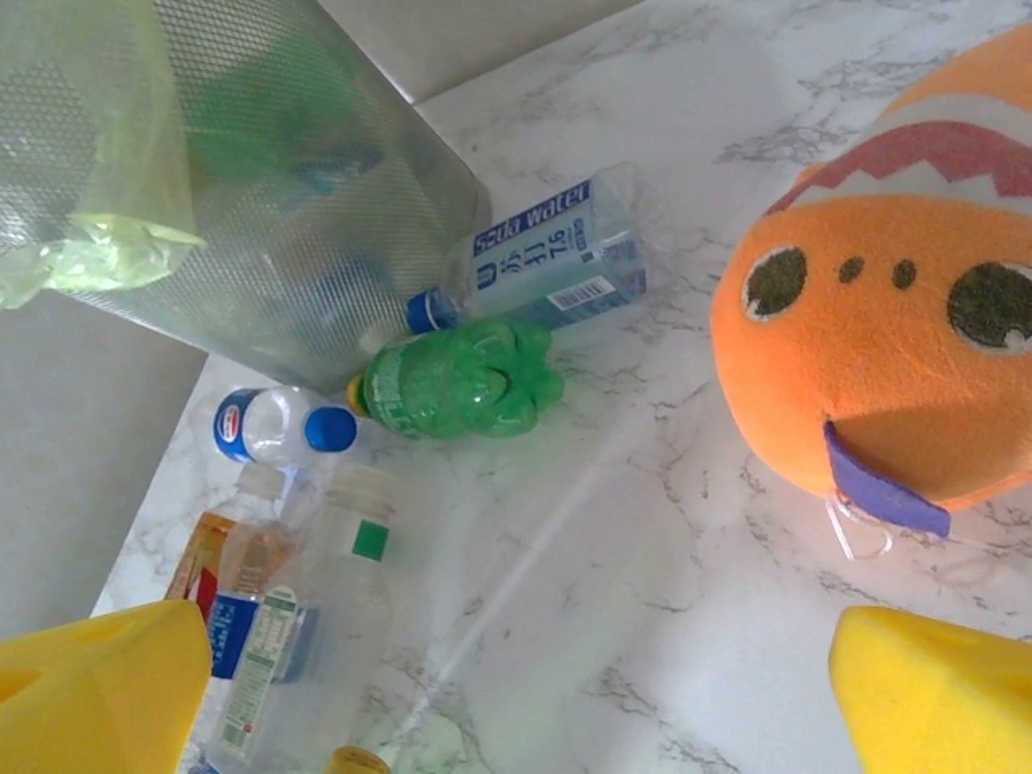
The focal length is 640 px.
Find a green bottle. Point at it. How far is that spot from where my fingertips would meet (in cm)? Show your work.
Where the fingertips would meet: pixel (519, 637), depth ≈ 9.3 cm
Green bottle: pixel (478, 378), depth ≈ 30.5 cm
Forward = object depth - fingertip depth = 30.5 - 9.3 = 21.2 cm
Right of the fingertips ≈ -1.9 cm
Down from the fingertips ≈ -4.3 cm
Distance = √(forward² + right² + down²) = √(21.2² + (-1.9)² + (-4.3)²) = 21.7 cm
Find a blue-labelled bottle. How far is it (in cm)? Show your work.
Pixel: (568, 258)
Edge pixels: (509, 220), (562, 326)
Span in pixels = √((562 - 509)² + (326 - 220)²) = 119 px
Physical span ≈ 6.2 cm
Distance = focal length · physical span / span in pixels = 640 · 6.2 / 119 = 33.3 cm
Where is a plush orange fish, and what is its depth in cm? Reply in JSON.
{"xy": [873, 305], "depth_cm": 16.5}
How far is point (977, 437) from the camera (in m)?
0.155
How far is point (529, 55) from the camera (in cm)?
51.9
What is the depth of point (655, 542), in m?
0.275
